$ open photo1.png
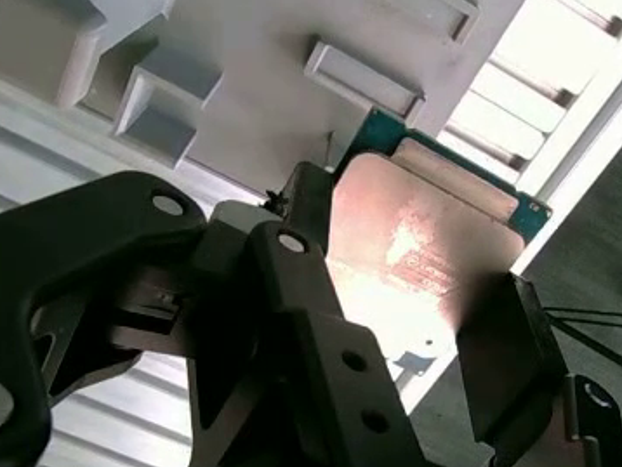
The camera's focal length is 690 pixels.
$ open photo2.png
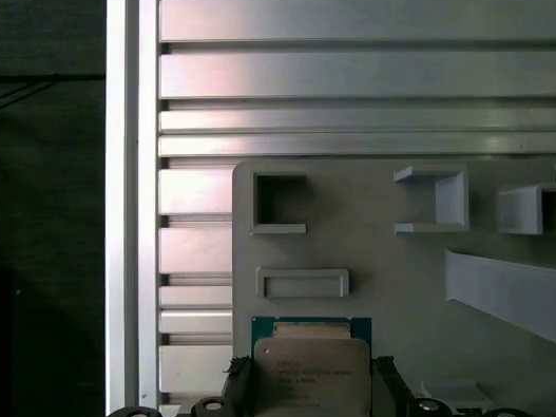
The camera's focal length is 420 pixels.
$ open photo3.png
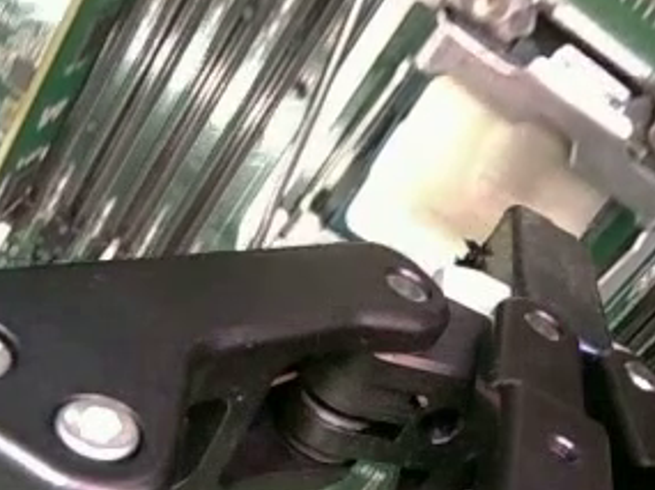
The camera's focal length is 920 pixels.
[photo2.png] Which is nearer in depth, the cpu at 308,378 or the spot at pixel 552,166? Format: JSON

{"answer": "cpu at 308,378"}

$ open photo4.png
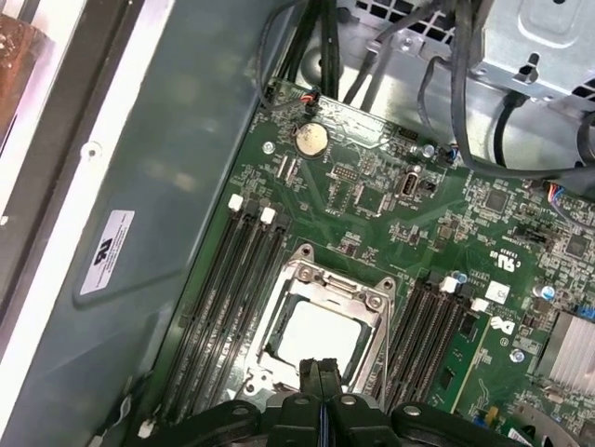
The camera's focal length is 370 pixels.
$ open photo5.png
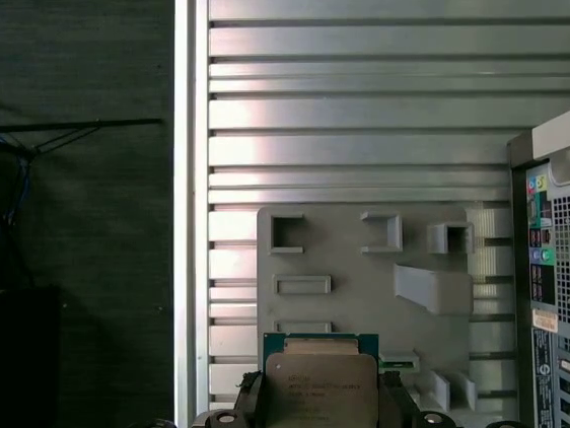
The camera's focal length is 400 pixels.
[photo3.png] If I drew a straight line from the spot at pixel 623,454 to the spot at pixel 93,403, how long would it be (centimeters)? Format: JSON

{"answer_cm": 6.2}

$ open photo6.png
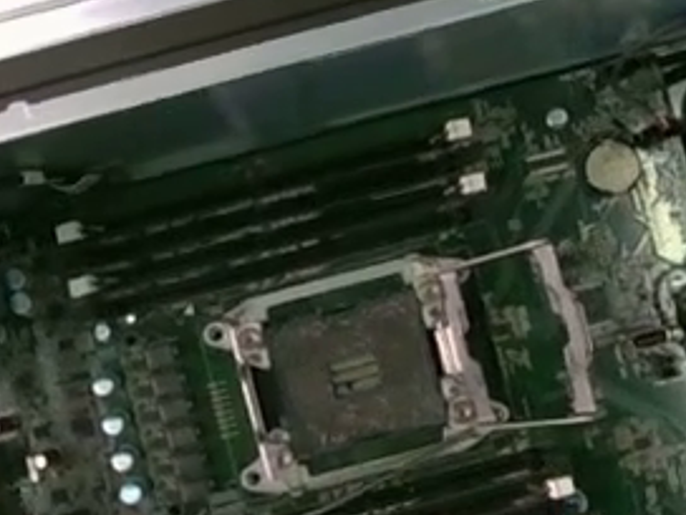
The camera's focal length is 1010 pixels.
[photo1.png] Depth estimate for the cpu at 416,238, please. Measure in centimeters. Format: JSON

{"answer_cm": 14.7}

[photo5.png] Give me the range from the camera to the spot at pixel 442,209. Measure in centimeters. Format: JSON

{"answer_cm": 41.4}

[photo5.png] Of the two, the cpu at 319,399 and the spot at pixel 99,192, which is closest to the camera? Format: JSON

{"answer": "cpu at 319,399"}

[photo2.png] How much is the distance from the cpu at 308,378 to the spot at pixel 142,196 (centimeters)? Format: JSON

{"answer_cm": 18.5}

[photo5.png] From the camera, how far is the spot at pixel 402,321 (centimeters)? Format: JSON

{"answer_cm": 40.4}

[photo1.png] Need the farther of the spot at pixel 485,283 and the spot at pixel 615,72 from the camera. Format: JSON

{"answer": "spot at pixel 615,72"}

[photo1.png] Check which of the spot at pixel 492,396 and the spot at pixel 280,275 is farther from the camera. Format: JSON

{"answer": "spot at pixel 492,396"}

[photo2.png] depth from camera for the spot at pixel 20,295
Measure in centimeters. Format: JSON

{"answer_cm": 113.2}

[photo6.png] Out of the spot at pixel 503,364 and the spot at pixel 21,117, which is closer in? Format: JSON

{"answer": "spot at pixel 21,117"}

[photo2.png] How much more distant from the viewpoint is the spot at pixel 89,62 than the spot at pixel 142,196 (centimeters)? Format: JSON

{"answer_cm": 88.4}

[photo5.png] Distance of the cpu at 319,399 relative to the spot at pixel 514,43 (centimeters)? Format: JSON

{"answer_cm": 44.6}

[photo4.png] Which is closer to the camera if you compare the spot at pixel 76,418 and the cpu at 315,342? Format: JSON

{"answer": "spot at pixel 76,418"}

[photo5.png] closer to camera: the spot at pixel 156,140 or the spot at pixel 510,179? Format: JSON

{"answer": "spot at pixel 510,179"}

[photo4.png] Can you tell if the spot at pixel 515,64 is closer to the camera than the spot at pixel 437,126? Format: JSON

{"answer": true}

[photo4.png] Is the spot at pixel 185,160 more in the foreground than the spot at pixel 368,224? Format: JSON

{"answer": true}

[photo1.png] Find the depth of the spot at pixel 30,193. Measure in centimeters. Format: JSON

{"answer_cm": 39.4}

